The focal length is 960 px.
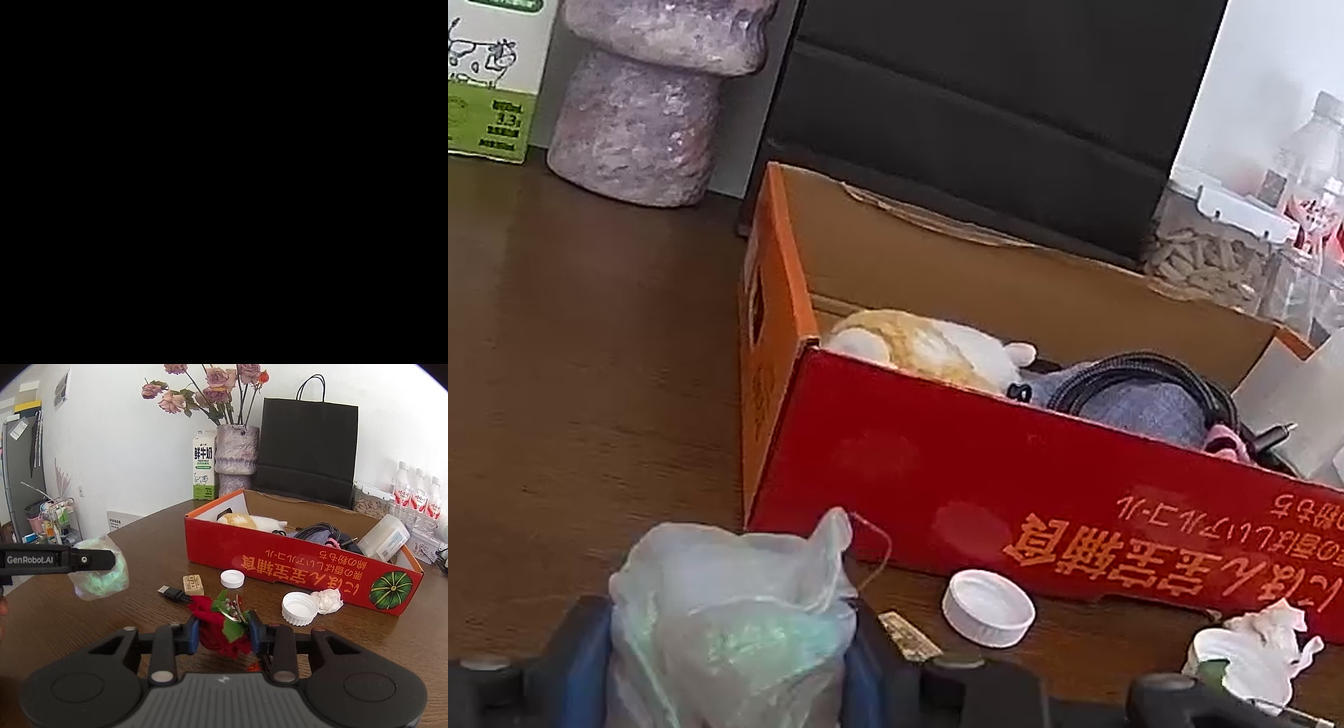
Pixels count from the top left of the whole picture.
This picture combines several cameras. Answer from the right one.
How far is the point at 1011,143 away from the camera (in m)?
0.593

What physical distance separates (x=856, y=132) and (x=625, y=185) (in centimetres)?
14.8

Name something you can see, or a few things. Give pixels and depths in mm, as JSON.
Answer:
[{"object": "crinkled translucent plastic bag", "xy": [735, 695], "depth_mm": 121}]

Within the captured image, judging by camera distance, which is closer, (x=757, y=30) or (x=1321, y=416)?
(x=1321, y=416)

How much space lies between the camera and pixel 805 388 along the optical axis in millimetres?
280

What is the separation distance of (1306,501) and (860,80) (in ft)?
1.211

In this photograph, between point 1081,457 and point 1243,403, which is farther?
point 1243,403

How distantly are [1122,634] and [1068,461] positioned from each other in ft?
0.240

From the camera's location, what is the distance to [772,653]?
0.123 meters

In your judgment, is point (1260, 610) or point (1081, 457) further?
point (1260, 610)

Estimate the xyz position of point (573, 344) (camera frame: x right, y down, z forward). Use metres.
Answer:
(-0.135, -0.008, 0.386)

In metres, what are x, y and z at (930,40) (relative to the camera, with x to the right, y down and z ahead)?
(0.025, -0.197, 0.566)

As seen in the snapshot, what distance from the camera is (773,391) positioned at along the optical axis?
0.308 meters

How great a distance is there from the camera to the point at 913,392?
0.934 feet

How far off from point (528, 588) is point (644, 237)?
322 mm

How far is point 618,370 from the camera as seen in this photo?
0.378m

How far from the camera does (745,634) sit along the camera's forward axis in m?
0.124

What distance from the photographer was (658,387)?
0.376 metres
